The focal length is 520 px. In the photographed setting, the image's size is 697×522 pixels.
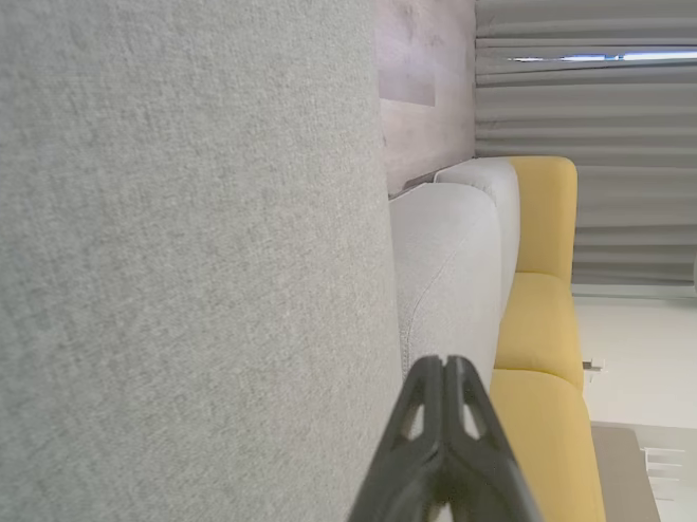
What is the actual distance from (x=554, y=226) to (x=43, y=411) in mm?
2807

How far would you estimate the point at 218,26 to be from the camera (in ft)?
0.598

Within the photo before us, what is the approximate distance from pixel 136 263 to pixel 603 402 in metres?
2.208

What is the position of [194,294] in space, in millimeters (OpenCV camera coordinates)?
(-46, 11, 165)

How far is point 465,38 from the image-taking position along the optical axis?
3.036 m

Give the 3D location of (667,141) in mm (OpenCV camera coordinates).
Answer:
(2020, -785, 3117)

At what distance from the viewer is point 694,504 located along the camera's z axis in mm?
1657

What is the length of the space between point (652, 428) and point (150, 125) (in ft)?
6.916

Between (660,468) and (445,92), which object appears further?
(445,92)

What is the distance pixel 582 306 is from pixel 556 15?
70.80 inches

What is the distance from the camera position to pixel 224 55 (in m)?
0.186

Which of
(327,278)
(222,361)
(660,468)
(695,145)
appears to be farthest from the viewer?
(695,145)

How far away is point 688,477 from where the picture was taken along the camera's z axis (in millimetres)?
1735

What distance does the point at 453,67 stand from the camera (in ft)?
8.737

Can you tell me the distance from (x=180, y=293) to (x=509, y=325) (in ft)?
6.432

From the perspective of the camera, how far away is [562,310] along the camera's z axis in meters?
2.185

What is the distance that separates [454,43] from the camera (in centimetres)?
264.6

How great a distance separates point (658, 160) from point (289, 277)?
11.897 feet

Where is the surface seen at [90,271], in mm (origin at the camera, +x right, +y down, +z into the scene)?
(-60, 3, 133)

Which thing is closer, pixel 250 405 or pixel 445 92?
pixel 250 405

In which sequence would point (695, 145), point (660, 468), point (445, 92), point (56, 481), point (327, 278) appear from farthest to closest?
point (695, 145), point (445, 92), point (660, 468), point (327, 278), point (56, 481)

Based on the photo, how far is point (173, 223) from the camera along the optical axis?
6.23 inches

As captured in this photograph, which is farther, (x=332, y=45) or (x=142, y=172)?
(x=332, y=45)
